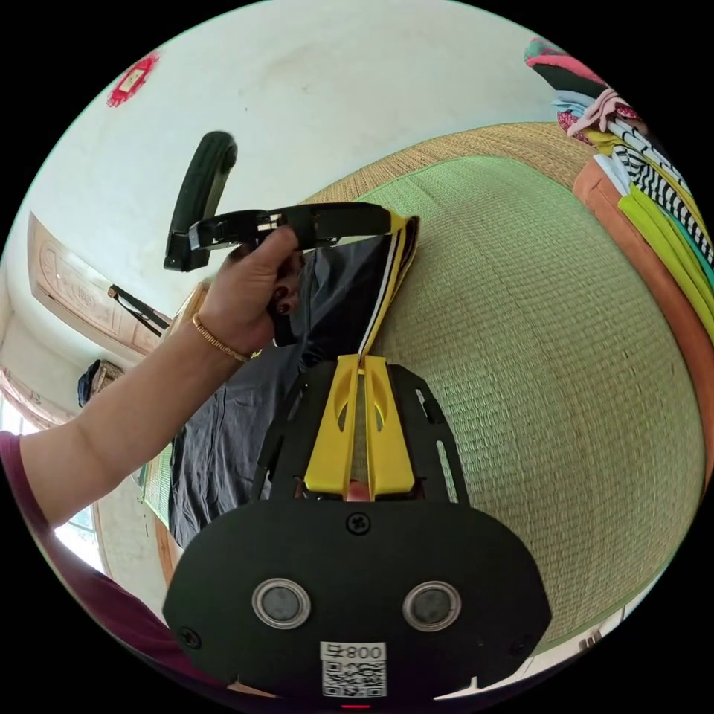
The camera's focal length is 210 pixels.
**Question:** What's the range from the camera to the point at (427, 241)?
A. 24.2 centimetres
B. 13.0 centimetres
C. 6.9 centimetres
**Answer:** A

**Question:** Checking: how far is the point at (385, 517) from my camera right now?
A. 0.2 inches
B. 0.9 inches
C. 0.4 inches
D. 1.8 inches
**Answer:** D

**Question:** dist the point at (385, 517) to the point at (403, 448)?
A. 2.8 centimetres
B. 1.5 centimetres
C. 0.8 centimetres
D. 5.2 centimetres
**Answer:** A

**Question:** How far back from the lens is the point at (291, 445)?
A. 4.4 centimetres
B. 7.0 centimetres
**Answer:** B

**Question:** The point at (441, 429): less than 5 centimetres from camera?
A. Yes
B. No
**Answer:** B

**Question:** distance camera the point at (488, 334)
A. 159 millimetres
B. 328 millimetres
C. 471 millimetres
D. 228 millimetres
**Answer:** A

